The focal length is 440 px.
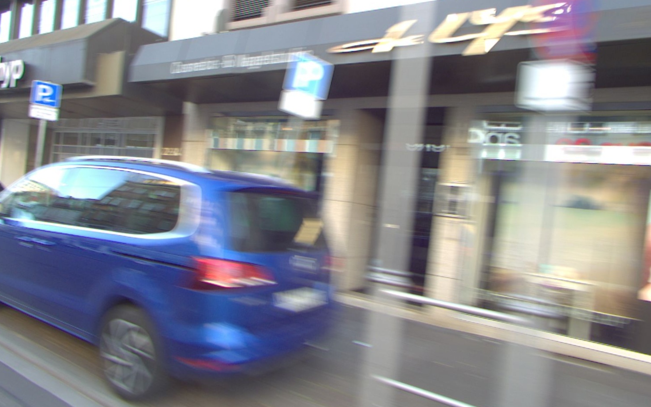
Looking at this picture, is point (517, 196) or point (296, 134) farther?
point (296, 134)

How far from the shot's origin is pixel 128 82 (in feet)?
26.6

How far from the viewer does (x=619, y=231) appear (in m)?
5.48

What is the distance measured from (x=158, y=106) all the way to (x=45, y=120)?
2067 mm

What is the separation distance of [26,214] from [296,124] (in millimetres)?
4847

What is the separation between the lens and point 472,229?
6.25m

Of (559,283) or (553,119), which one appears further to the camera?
(559,283)

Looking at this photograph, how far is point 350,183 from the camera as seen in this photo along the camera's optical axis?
6.97 metres

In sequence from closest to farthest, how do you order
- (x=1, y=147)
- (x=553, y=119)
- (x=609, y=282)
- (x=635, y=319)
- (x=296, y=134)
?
(x=553, y=119) → (x=635, y=319) → (x=609, y=282) → (x=296, y=134) → (x=1, y=147)

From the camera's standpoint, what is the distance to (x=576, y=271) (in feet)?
18.7

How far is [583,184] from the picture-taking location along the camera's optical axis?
5748mm

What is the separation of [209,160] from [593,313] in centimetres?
691

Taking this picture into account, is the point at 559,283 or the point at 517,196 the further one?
the point at 517,196

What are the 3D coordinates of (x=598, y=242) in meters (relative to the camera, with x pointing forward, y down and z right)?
(5.52, 0.47, 3.44)

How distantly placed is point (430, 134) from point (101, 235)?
6253 mm

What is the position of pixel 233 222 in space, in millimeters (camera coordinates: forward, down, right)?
(2971, 125, -628)

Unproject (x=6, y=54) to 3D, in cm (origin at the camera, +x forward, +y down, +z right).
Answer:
(989, -319, -715)

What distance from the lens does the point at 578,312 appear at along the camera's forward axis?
548 cm

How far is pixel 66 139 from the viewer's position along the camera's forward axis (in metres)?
15.3

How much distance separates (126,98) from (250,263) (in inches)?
253

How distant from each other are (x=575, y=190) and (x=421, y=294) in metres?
2.82

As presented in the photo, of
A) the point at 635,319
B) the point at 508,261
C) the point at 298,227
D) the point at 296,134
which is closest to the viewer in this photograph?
the point at 298,227

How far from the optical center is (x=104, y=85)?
26.9ft
